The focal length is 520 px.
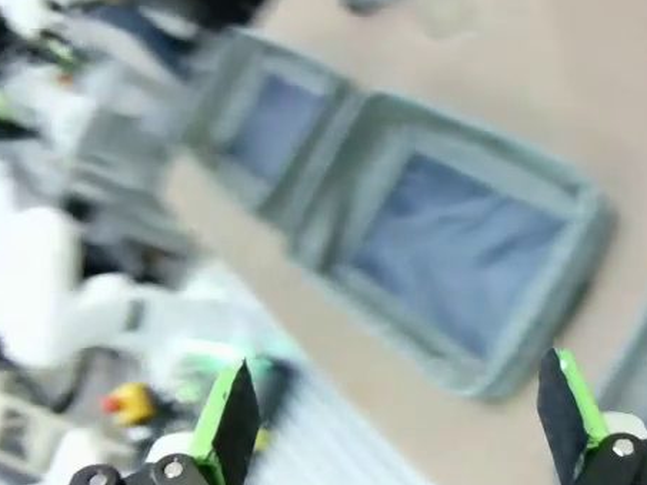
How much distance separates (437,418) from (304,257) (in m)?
0.228

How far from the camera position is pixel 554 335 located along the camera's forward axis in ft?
1.401

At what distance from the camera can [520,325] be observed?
388 millimetres

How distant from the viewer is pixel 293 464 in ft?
2.501

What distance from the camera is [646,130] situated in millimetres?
430

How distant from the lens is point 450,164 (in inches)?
22.01

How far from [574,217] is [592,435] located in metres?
0.397

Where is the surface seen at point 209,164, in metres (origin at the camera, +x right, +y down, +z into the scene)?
(-0.188, -0.126, 0.840)

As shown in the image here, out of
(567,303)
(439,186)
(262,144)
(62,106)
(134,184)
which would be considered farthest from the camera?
(134,184)

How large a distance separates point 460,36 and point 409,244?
28.0 centimetres

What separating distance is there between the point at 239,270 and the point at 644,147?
544 millimetres

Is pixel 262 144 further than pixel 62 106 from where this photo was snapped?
No

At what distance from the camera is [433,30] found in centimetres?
64.4

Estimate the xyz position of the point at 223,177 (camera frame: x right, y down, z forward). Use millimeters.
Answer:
(-158, -101, 811)

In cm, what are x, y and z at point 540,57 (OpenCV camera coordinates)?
(24.2, -21.0, 53.2)

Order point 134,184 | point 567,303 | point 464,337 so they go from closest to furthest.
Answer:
point 567,303 < point 464,337 < point 134,184

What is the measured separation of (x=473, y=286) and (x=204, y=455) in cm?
43.2

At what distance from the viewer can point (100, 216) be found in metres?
2.064

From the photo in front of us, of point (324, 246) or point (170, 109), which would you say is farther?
point (170, 109)

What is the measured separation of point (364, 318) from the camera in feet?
1.614

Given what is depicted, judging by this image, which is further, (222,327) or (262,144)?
(222,327)

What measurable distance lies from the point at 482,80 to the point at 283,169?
0.259 meters

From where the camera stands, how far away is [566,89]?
499mm
